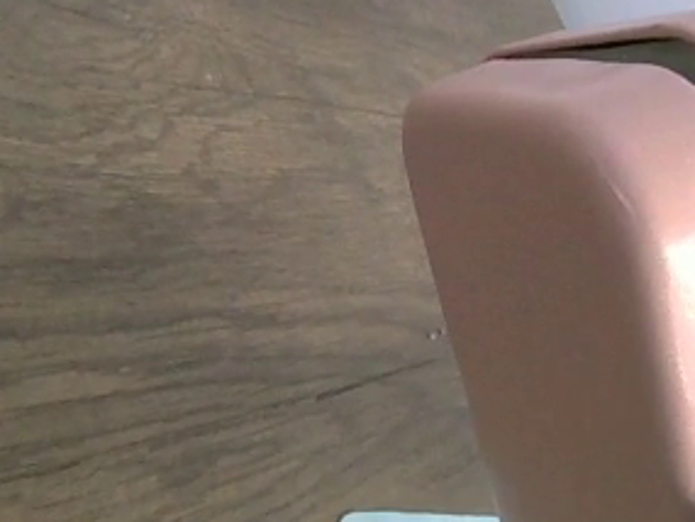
Going by depth from the camera, is the spot at (315, 54) the nearer one relative to the spot at (110, 496)? Yes or no?
=> No
Is the distance from the camera to the spot at (469, 176) greater than the distance to the spot at (110, 447)? Yes or no?
=> No
Depth estimate for the spot at (440, 18), please. In mm, please.
=> About 519 millimetres
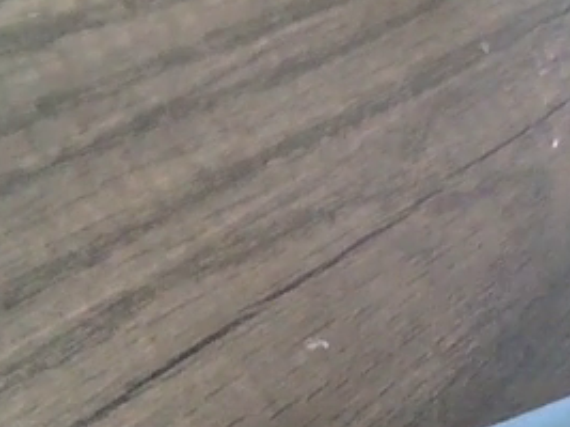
Going by depth from the camera, is the spot at (193, 227) the nearer one relative to the spot at (357, 52)? Yes or no?
=> Yes
Depth estimate for the spot at (519, 272), please. In mm, please.
=> About 167 millimetres
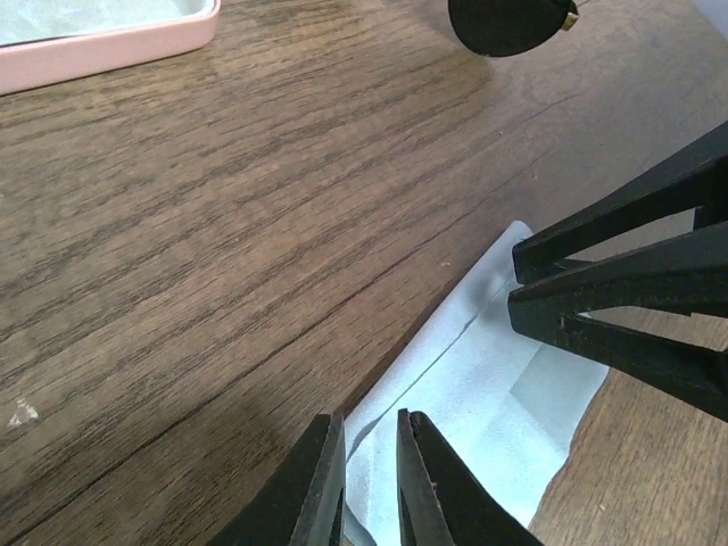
Going by depth from the camera, is the spot at (650, 72) the nearer one relative to the spot at (5, 316)? Yes or no?
=> No
Depth estimate for the spot at (640, 463), please. In mm, please.
=> About 172 millimetres
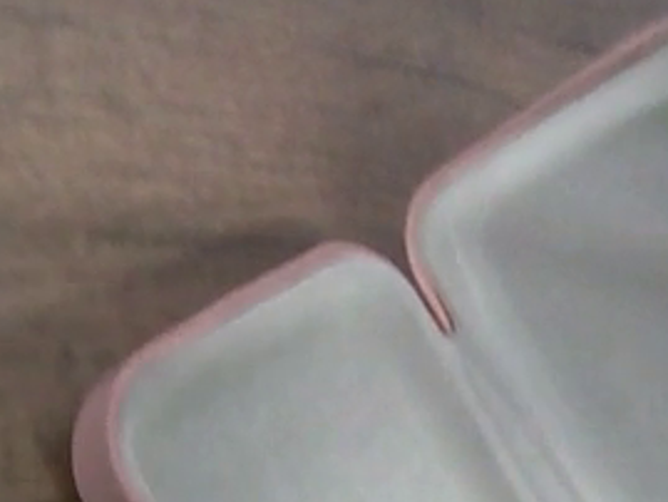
Depth estimate for the spot at (353, 214), please. In mm, please.
=> About 192 millimetres
